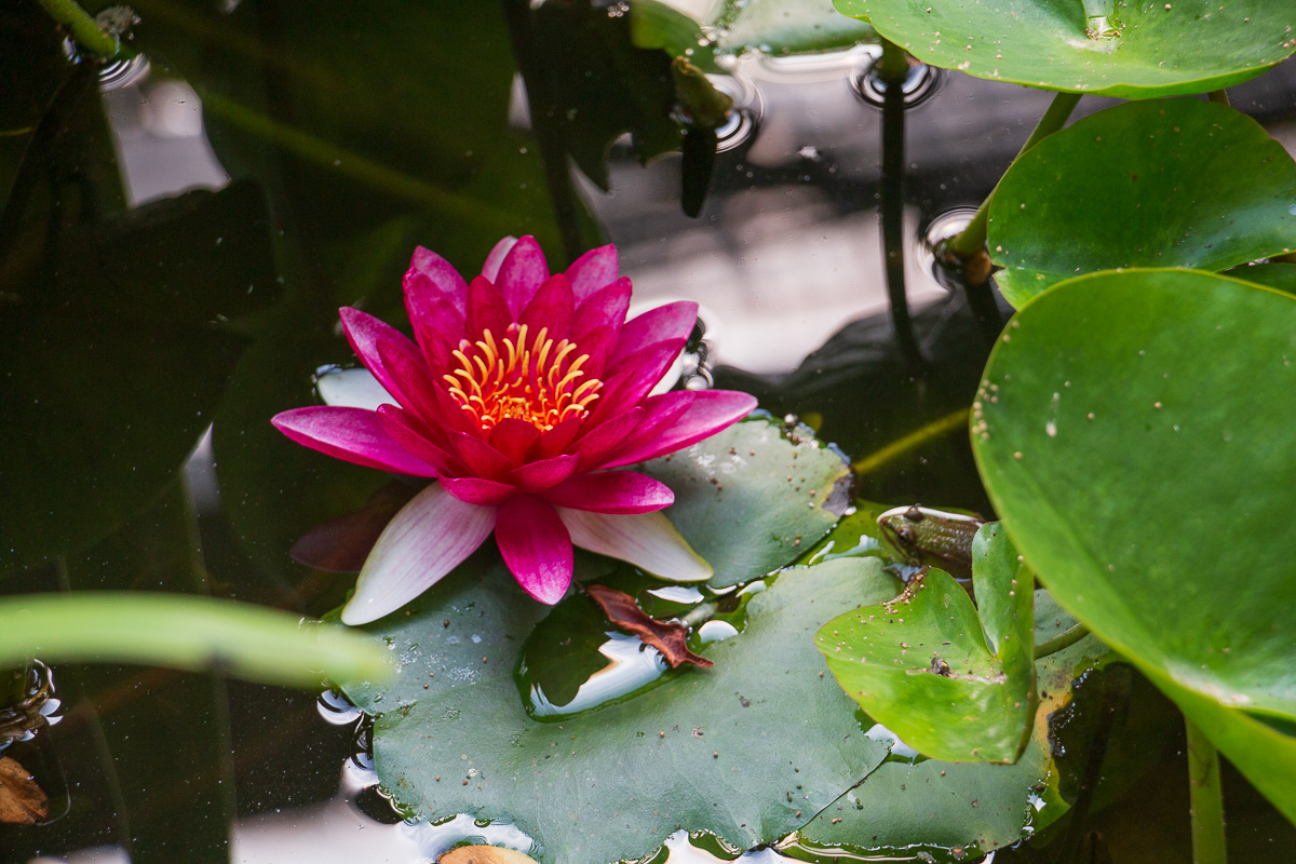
The distance from the camera to the curved green stem near (983, 213) is 333mm.
The real-world distance between the curved green stem near (983, 213) and the brown leaf fragment near (647, 625) is approximately 156mm.
The camera is separated from the brown leaf fragment near (647, 625) by 276mm.
